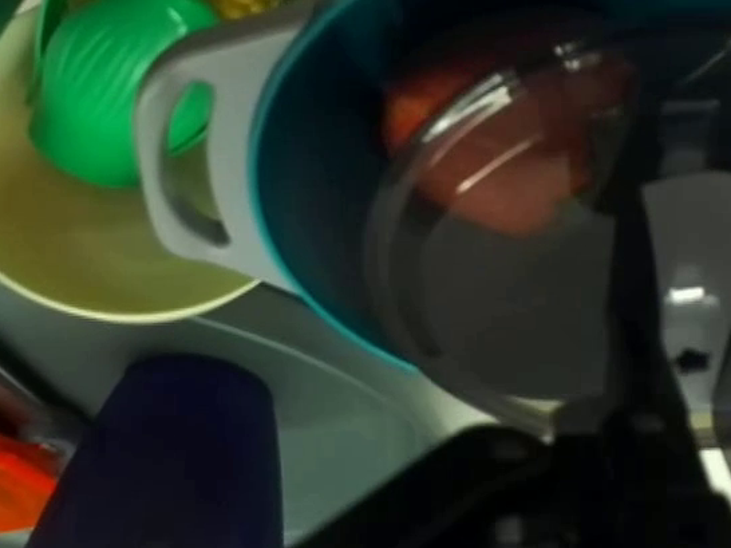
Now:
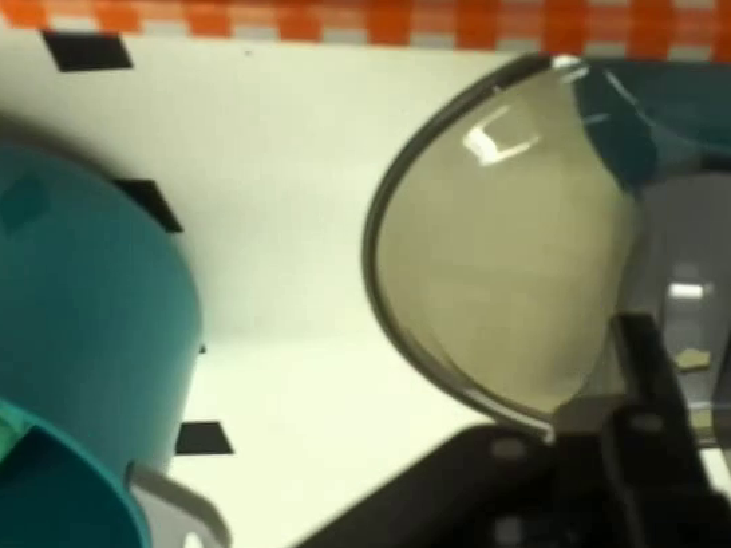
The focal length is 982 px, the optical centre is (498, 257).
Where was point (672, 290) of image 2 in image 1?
moved
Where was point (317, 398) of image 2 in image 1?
out of view
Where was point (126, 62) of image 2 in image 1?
out of view
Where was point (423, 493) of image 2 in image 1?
on the gripper
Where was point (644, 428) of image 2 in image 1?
on the gripper
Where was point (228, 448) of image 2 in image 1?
out of view
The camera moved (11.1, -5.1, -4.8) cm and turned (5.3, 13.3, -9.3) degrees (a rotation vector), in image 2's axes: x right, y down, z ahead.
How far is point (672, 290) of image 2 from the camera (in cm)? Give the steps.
Same point in image 1: it moved, so can't triangulate
Depth by eye ≈ 15.6 cm
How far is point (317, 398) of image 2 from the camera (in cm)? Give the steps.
Same point in image 1: out of view, so can't triangulate
Depth by eye ≈ 31.8 cm
